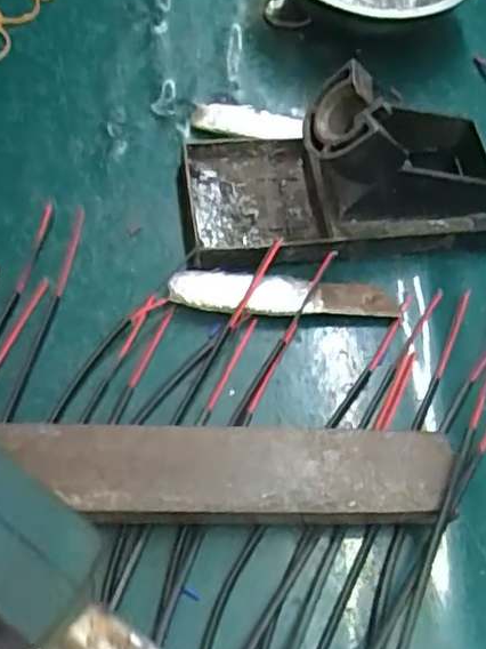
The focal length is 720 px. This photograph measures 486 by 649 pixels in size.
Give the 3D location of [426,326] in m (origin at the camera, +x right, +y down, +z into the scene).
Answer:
(0.085, 0.001, 0.332)

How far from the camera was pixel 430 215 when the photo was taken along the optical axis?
1.144ft

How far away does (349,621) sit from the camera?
10.57 inches

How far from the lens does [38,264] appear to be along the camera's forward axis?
0.336m

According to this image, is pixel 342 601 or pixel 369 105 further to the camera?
pixel 369 105

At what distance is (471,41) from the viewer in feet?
1.430

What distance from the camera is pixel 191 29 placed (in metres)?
0.436

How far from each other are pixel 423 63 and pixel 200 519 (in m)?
0.300

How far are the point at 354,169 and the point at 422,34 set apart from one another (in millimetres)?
147

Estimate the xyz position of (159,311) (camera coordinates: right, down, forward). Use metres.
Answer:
(-0.038, -0.006, 0.329)

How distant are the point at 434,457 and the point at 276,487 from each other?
65mm

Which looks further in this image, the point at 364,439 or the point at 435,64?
the point at 435,64

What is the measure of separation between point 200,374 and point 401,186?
125mm

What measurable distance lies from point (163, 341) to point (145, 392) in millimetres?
27

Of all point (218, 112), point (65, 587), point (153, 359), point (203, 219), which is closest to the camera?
point (65, 587)

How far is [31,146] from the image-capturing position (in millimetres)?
378

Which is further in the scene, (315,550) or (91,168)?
(91,168)

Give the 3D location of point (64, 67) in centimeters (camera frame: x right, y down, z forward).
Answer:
(-9.6, -13.8, 40.0)

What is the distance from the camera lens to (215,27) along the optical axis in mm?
436

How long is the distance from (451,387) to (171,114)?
20.7 cm

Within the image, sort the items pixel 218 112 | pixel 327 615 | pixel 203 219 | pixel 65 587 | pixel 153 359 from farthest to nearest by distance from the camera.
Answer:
1. pixel 218 112
2. pixel 203 219
3. pixel 153 359
4. pixel 327 615
5. pixel 65 587

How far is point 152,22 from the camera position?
0.429 meters

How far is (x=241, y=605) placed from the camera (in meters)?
0.268
